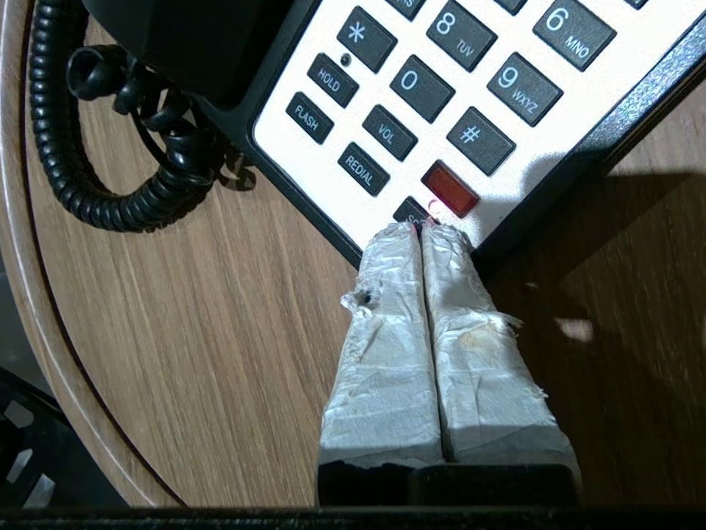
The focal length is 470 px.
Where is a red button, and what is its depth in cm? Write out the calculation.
Pixel: (442, 181)
Edge pixels: (429, 169), (470, 210)
Apparent span = sqrt((470 - 429)^2 + (210 - 169)^2) = 58 px
Actual span ≈ 1.5 cm
Depth = focal length * actual span / apparent span = 470 * 1.5 / 58 = 12.2 cm
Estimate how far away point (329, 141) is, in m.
0.137
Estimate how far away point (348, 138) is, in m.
0.134
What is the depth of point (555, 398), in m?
0.154
